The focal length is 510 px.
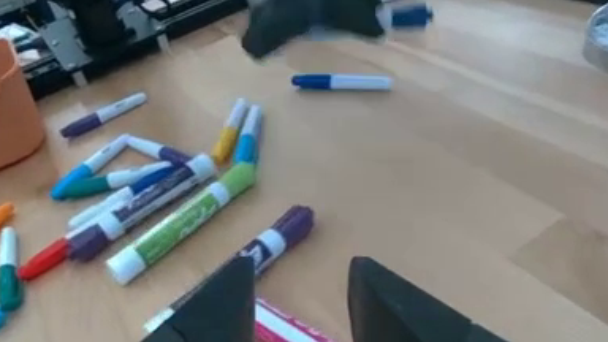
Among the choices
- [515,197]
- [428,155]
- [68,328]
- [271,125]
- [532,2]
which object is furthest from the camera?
[532,2]

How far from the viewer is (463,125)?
1.258ft

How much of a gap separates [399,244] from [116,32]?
1.482 feet

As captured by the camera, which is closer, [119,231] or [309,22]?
[309,22]

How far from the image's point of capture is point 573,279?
0.862 ft

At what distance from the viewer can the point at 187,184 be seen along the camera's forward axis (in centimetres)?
36.7

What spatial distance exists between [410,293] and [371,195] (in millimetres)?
252

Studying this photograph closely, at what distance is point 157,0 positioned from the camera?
68.5cm

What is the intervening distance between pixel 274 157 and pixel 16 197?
22.2 centimetres

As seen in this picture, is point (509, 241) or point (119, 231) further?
point (119, 231)

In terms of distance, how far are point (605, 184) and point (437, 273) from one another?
0.385 feet

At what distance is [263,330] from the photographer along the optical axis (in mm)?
253

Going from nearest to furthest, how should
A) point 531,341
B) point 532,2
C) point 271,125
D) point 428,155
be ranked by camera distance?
1. point 531,341
2. point 428,155
3. point 271,125
4. point 532,2

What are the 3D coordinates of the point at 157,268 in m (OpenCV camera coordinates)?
(-0.093, 0.062, 0.318)

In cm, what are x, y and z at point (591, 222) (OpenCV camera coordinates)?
(15.5, 2.8, 29.0)

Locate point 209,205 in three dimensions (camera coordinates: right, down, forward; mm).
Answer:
(-63, 23, 339)

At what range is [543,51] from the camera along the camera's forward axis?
449 millimetres

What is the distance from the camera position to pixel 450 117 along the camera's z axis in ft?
1.298

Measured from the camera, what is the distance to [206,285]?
0.088 metres

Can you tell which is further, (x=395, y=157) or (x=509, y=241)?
(x=395, y=157)

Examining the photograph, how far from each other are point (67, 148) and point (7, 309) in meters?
0.199

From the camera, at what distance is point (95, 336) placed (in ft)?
0.921

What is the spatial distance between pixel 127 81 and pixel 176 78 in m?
0.062
